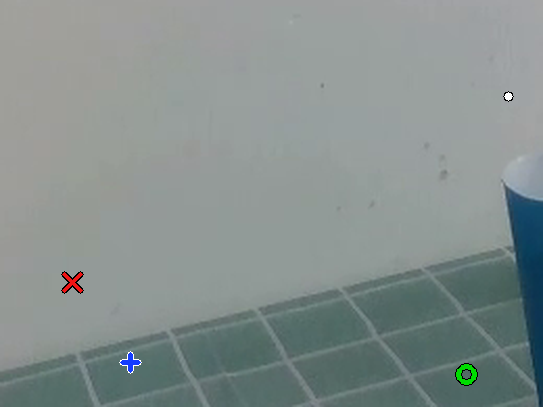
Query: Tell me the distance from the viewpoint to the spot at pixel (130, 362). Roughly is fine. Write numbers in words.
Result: sixty-seven centimetres
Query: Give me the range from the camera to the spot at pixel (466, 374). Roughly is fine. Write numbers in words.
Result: sixty-three centimetres
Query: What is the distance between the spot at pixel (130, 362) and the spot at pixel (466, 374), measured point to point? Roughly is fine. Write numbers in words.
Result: eighteen centimetres
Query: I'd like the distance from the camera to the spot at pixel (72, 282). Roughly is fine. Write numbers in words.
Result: sixty-seven centimetres
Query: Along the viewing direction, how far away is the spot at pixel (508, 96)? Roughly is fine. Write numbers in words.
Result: seventy-two centimetres
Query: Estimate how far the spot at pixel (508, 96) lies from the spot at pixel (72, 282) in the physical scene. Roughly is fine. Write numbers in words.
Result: twenty-six centimetres
